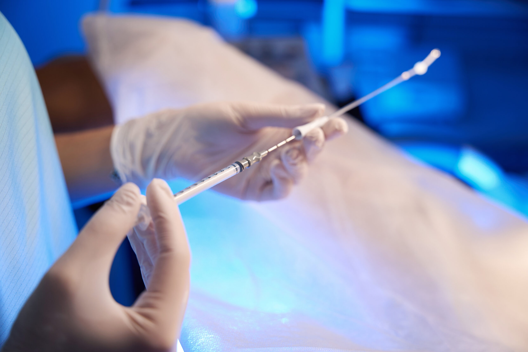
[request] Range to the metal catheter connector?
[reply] 12.1 inches
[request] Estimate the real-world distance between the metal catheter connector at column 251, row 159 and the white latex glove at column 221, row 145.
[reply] 2.8 inches
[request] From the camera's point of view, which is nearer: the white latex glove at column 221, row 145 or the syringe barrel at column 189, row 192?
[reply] The syringe barrel
